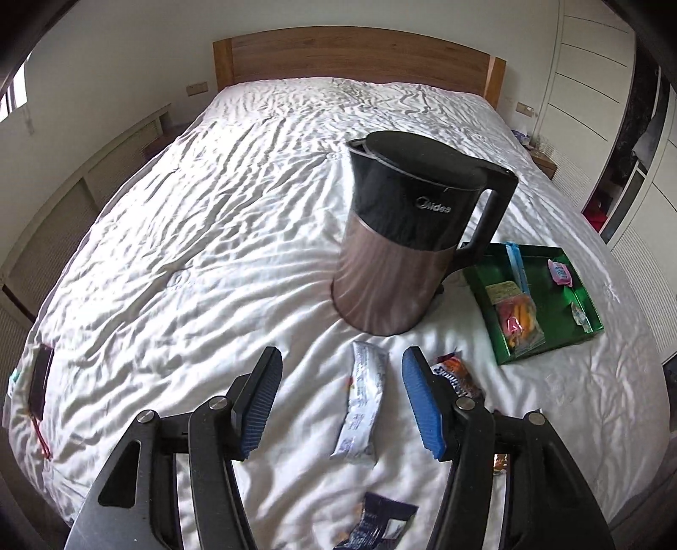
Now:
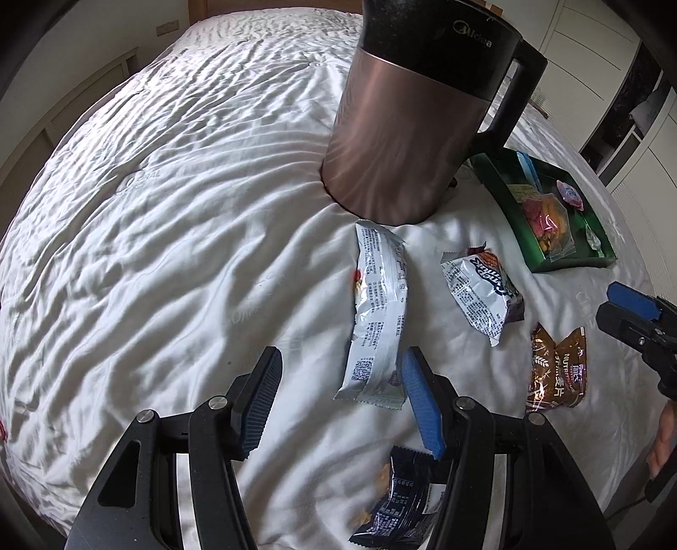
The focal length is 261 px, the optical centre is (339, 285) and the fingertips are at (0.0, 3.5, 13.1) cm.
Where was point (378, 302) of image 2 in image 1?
[363, 400]
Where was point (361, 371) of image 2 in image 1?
[345, 445]
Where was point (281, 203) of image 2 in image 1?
[299, 326]
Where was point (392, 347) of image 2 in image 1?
[365, 432]
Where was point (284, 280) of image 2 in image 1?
[300, 384]
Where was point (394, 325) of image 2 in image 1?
[369, 417]
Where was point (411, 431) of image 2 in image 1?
[379, 483]
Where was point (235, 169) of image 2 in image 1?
[265, 289]
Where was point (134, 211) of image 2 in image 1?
[188, 314]
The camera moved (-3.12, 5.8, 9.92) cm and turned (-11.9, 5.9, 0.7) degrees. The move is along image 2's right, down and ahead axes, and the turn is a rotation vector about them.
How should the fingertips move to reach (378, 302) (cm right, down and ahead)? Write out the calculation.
In image 1: (363, 400)
Lens distortion: small
Without the rotation = (363, 400) rotated by (11.9, -5.9, -0.7) degrees = (336, 339)
Shift in x = 336 − 378 = -42 px
Pixels from centre = 336 − 339 = -3 px
Depth = (focal length × move right − pixels from centre × move ahead) / shift = (261 × (-3.12) − (-3) × 9.92) / (-42) = (-814.32 − (-29.76)) / (-42) = -784.56 / (-42) = 18.7 cm
Right of the camera = (x − centre x) × depth / focal length = (378 − 339) × 18.7 / 261 = 2.8 cm
Down from the camera = (y − centre y) × depth / focal length = (302 − 285) × 18.7 / 261 = 1.2 cm
Offset = (right, down, depth) − fingertips = (2.8, 1.2, 18.7) − (0.0, 3.5, 13.1) = (2.8, -2.3, 5.6) cm
Between the fingers? no
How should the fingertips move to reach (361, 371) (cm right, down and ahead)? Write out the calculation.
In image 1: (345, 445)
Lens distortion: noticeable, but triangulation still works here
Without the rotation = (345, 445) rotated by (11.9, -5.9, -0.7) degrees = (320, 378)
Shift in x = 320 − 361 = -41 px
Pixels from centre = 320 − 339 = -19 px
Depth = (focal length × move right − pixels from centre × move ahead) / shift = (261 × (-3.12) − (-19) × 9.92) / (-41) = (-814.32 − (-188.48)) / (-41) = -625.84 / (-41) = 15.3 cm
Right of the camera ≈ 1.3 cm
Down from the camera ≈ 5.3 cm
Offset = (right, down, depth) − fingertips = (1.3, 5.3, 15.3) − (0.0, 3.5, 13.1) = (1.3, 1.8, 2.2) cm
Between the fingers? no
